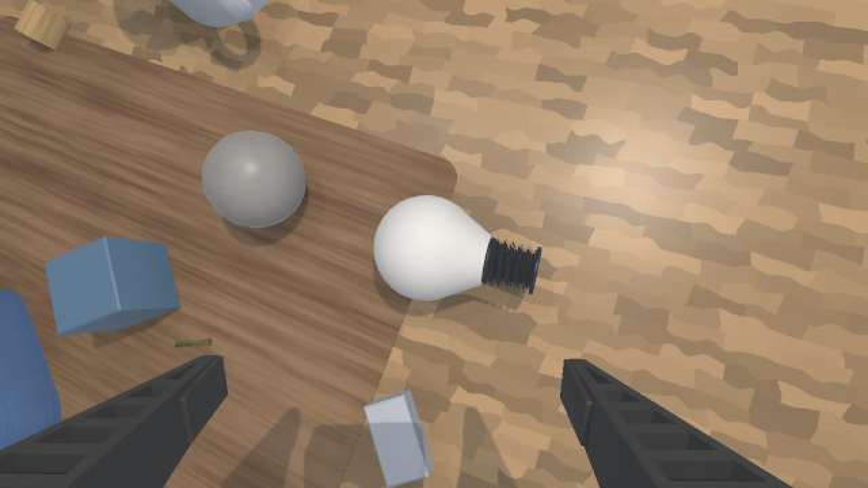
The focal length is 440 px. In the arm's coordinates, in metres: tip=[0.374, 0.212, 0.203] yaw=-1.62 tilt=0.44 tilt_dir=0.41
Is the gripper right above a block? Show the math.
Block: at (399, 438)
Spot straight below the gripper: (468, 326)
Offset right in the picture ≈ -0.035 m
Offset up in the picture ≈ -0.061 m
Picture right, in the arm's axes = (cos(yaw), sin(yaw)) = (cos(-1.62), sin(-1.62)) = (-0.049, -0.999)
Picture up, in the arm's axes = (-sin(yaw), cos(yaw)) = (0.999, -0.049)
Move = offset right * picture right + offset up * picture up = -0.035 * (-0.049, -0.999) + (-0.061) * (0.999, -0.049) = (-0.059, 0.038) m
Target = tip + move = (0.374, 0.212) + (-0.059, 0.038) = (0.315, 0.250) m
Length of the move = sqrt((-0.059)^2 + 0.038^2) = 0.070 m
Lined up (within 0.02 m)? 0.070 >= 0.02, so no
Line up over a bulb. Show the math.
Bulb: at (445, 251)
Spot straight below the gripper: (468, 326)
Offset right in the picture ≈ -0.004 m
Offset up in the picture ≈ 0.039 m
Picture right, in the arm's axes = (cos(yaw), sin(yaw)) = (cos(-1.62), sin(-1.62)) = (-0.049, -0.999)
Picture up, in the arm's axes = (-sin(yaw), cos(yaw)) = (0.999, -0.049)
Move = offset right * picture right + offset up * picture up = -0.004 * (-0.049, -0.999) + 0.039 * (0.999, -0.049) = (0.039, 0.002) m
Target = tip + move = (0.374, 0.212) + (0.039, 0.002) = (0.413, 0.214) m
Length of the move = sqrt(0.039^2 + 0.002^2) = 0.039 m
Lined up before the move (within 0.02 m)? 0.039 >= 0.02, so no
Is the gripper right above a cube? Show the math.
Cube: at (110, 285)
Spot straight below the gripper: (468, 326)
Offset right in the picture ≈ -0.201 m
Offset up in the picture ≈ 0.021 m
Picture right, in the arm's axes = (cos(yaw), sin(yaw)) = (cos(-1.62), sin(-1.62)) = (-0.049, -0.999)
Picture up, in the arm's axes = (-sin(yaw), cos(yaw)) = (0.999, -0.049)
Move = offset right * picture right + offset up * picture up = -0.201 * (-0.049, -0.999) + 0.021 * (0.999, -0.049) = (0.031, 0.200) m
Target = tip + move = (0.374, 0.212) + (0.031, 0.200) = (0.405, 0.412) m
Length of the move = sqrt(0.031^2 + 0.200^2) = 0.202 m
Lined up (within 0.02 m)? 0.202 >= 0.02, so no
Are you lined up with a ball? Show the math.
Ball: at (254, 179)
Spot straight below the gripper: (468, 326)
Offset right in the picture ≈ -0.108 m
Offset up in the picture ≈ 0.078 m
Picture right, in the arm's axes = (cos(yaw), sin(yaw)) = (cos(-1.62), sin(-1.62)) = (-0.049, -0.999)
Picture up, in the arm's axes = (-sin(yaw), cos(yaw)) = (0.999, -0.049)
Move = offset right * picture right + offset up * picture up = -0.108 * (-0.049, -0.999) + 0.078 * (0.999, -0.049) = (0.083, 0.104) m
Target = tip + move = (0.374, 0.212) + (0.083, 0.104) = (0.457, 0.316) m
Length of the move = sqrt(0.083^2 + 0.104^2) = 0.133 m
Lined up (within 0.02 m)? 0.133 >= 0.02, so no
